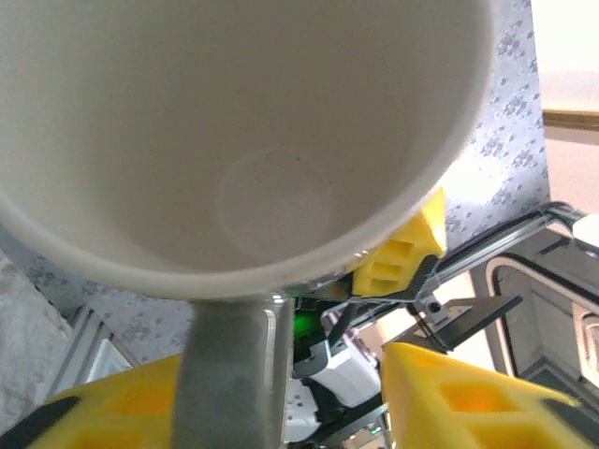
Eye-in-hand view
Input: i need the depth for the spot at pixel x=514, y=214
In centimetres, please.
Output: Somewhere near 82.4 centimetres.
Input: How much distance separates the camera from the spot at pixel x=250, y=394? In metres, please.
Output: I'd say 0.056 metres.
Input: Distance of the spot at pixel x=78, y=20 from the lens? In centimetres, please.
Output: Around 7.2 centimetres.
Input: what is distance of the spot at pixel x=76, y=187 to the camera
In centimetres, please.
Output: 6.6 centimetres, roughly.
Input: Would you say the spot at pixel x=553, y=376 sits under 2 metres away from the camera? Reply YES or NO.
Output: NO
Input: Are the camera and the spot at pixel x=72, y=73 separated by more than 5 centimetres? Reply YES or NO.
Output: YES
